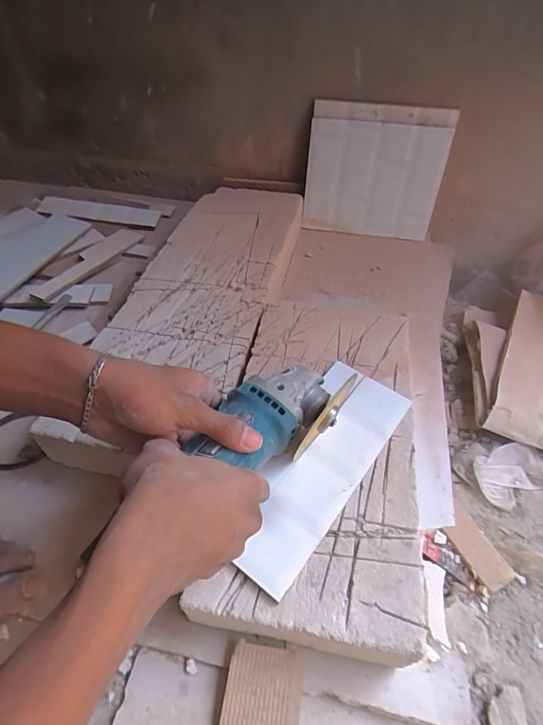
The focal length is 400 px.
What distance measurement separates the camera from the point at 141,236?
80.2 cm

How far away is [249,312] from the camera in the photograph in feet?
1.83

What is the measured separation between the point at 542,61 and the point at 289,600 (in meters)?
0.88

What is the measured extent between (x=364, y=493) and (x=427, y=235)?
1.999 feet

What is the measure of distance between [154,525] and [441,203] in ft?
2.68

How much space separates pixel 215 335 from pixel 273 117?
55.2 cm

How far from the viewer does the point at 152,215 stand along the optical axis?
84.3 cm

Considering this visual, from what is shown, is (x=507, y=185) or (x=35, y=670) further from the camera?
(x=507, y=185)

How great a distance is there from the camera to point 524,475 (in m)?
0.64

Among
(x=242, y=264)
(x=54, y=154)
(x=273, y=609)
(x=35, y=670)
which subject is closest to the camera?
(x=35, y=670)

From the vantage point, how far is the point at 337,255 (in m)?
0.76

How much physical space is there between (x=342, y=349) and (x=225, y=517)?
0.30 metres

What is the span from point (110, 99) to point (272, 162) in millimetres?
345

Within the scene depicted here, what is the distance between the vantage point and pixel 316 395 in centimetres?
38.1

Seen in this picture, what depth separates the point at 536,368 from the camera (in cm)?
70.5

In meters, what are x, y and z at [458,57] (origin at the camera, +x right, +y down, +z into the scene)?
(0.283, -0.461, 0.612)

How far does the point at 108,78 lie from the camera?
783mm

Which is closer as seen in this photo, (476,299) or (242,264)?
(242,264)

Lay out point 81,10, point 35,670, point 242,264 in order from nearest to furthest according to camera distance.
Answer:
point 35,670
point 242,264
point 81,10

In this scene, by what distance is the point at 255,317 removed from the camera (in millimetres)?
551

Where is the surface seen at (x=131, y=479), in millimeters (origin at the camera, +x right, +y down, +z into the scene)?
(-91, 75, 261)

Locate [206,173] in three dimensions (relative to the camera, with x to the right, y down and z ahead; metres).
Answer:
(-0.136, -0.396, 0.850)

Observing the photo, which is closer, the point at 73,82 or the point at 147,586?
the point at 147,586
